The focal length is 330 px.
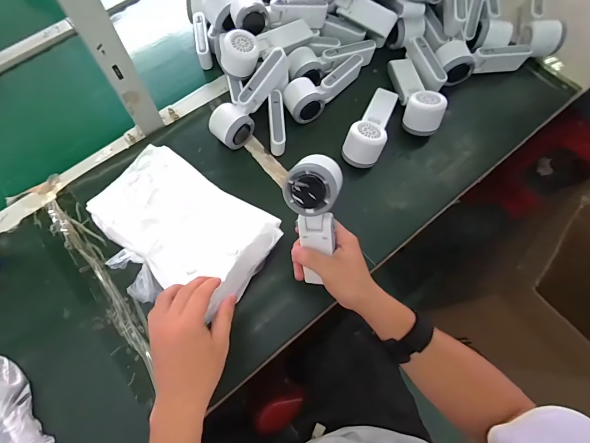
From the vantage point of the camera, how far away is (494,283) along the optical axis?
2.585ft

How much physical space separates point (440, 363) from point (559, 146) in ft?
3.387

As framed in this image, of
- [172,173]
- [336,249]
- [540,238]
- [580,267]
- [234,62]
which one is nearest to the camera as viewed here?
[336,249]

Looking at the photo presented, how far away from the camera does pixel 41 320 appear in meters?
0.449

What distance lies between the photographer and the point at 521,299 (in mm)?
707

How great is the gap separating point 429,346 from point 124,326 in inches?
15.67

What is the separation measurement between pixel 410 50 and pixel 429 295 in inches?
28.87

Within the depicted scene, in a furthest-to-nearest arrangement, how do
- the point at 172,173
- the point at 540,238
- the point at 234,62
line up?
1. the point at 540,238
2. the point at 234,62
3. the point at 172,173

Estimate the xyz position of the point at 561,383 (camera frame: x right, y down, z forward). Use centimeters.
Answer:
(52.3, 32.0, 70.1)

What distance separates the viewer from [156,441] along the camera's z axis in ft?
0.997

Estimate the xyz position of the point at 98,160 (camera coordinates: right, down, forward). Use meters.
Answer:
(-0.340, -0.107, 0.545)

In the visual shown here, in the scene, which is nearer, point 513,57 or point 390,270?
point 513,57

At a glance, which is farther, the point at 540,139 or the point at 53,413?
the point at 540,139

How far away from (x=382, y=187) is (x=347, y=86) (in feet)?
0.661

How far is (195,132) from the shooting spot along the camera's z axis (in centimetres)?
55.8

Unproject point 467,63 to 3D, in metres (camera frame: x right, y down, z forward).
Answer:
(0.293, -0.273, 0.595)

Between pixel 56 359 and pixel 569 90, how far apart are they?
37.18 inches

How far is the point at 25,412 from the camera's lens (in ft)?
1.246

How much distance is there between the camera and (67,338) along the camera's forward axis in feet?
1.444

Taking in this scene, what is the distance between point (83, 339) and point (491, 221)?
122.1 centimetres

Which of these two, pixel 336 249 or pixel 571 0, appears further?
pixel 571 0

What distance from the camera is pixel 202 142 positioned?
55.1cm

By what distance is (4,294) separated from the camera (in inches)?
17.92
